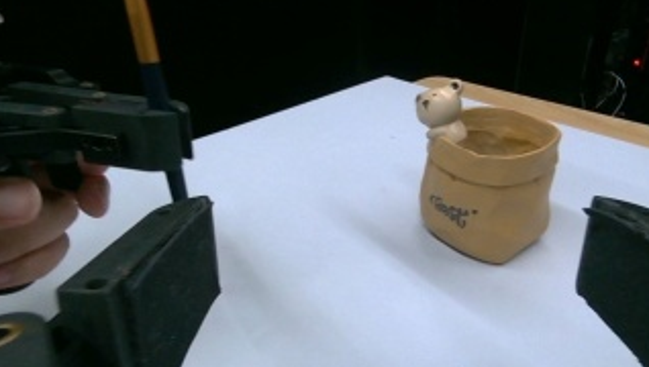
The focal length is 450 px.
Depth estimate for the spot at <625, 227>, please.
~77mm.
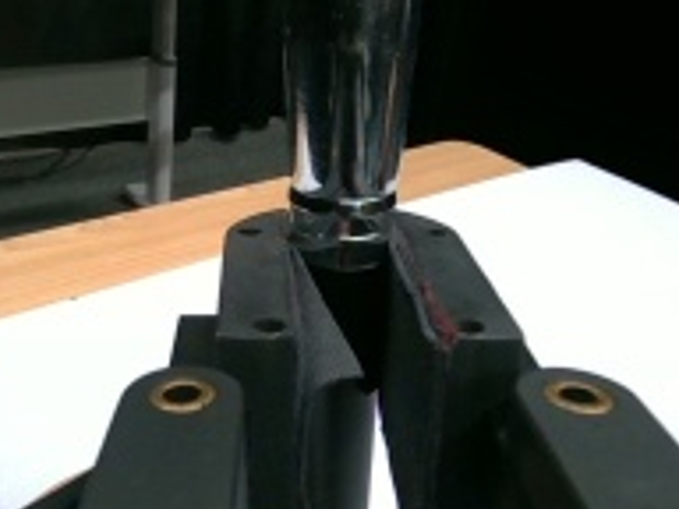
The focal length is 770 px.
Depth estimate for the spot at <1, 15>, please.
~1483mm.
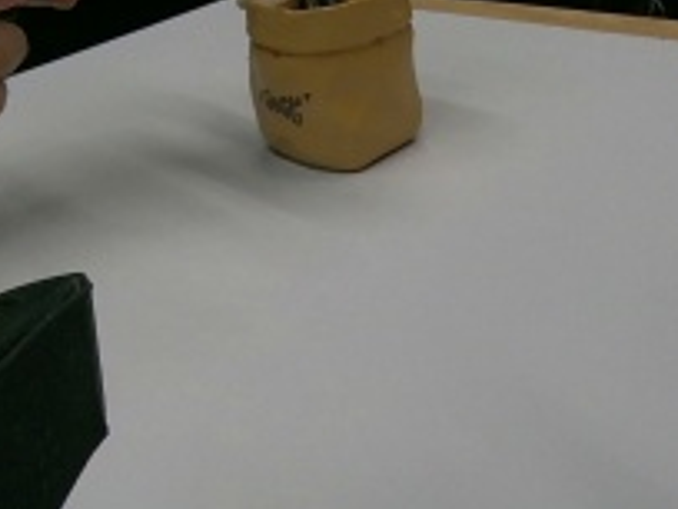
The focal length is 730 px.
Depth estimate for the spot at <373, 31>, please.
~311mm.
